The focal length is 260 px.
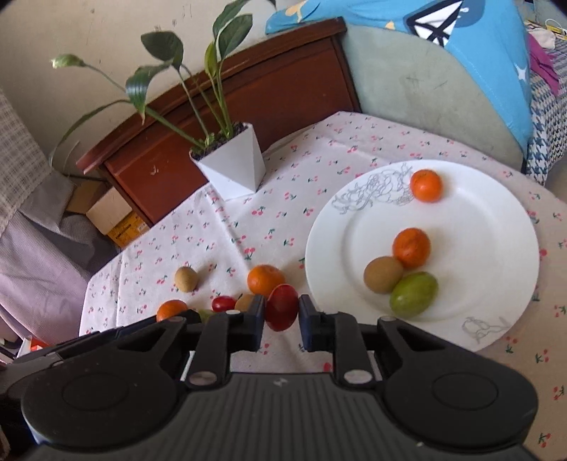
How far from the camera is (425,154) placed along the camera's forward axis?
0.891 ft

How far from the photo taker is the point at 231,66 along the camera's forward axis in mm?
323

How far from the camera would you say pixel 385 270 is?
172 mm

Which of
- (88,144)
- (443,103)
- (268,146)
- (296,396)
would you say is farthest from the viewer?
(88,144)

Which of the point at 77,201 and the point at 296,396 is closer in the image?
the point at 296,396

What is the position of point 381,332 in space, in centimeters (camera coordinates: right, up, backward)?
(3.5, -3.2, -8.3)

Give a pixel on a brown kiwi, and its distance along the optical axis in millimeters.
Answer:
(383, 274), 172 millimeters

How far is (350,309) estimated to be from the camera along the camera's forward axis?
18.2cm

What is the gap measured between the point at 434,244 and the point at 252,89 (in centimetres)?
34.5

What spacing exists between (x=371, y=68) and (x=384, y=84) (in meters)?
0.04

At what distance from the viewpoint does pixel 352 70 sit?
408 mm

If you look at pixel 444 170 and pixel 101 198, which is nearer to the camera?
pixel 444 170

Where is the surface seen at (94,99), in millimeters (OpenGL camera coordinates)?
(-542, 410, -553)

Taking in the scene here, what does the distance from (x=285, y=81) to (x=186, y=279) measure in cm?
34.1

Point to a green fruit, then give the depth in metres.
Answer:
(413, 294), 0.151 metres

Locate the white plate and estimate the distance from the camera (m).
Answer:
(495,227), 0.169 m

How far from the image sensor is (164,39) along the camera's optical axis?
11.21 inches

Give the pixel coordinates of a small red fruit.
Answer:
(223, 303)

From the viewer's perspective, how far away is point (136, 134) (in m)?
0.33

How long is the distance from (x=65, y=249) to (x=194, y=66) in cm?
59.9

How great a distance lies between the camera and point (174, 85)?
12.24 inches
